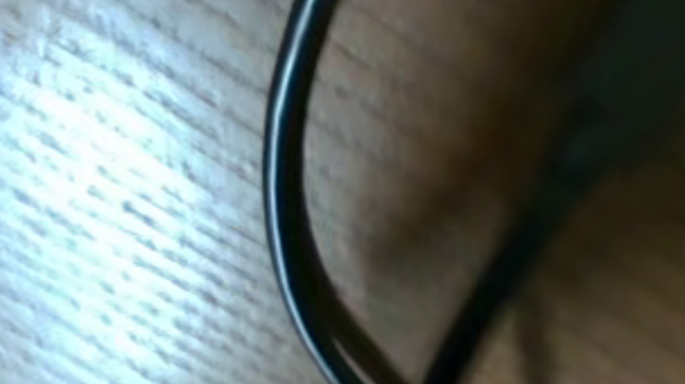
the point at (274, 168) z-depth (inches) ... 4.3
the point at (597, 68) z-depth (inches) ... 4.0
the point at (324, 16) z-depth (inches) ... 4.0
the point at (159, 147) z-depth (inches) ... 4.4
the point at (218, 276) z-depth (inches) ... 4.7
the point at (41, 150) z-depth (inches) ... 4.4
